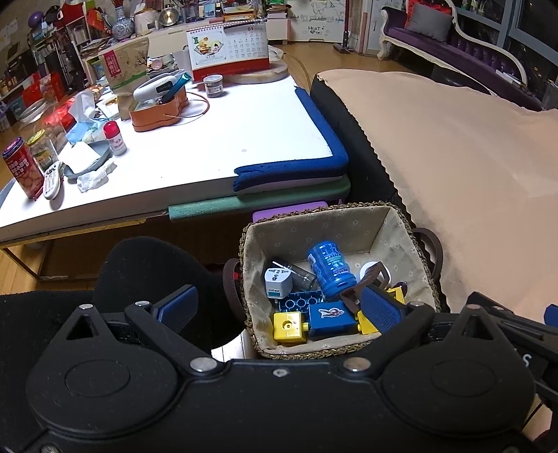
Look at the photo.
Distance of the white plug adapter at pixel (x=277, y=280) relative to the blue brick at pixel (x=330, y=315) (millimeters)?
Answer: 82 mm.
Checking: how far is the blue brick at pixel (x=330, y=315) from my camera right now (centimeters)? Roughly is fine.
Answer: 29 cm.
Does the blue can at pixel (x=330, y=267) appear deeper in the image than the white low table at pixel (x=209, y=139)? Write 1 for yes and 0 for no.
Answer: 0
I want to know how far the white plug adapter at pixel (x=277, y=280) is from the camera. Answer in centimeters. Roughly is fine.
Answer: 33 cm.
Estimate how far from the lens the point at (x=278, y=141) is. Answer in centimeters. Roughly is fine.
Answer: 50 cm.
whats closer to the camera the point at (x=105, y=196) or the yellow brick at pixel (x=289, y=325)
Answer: The yellow brick at pixel (x=289, y=325).
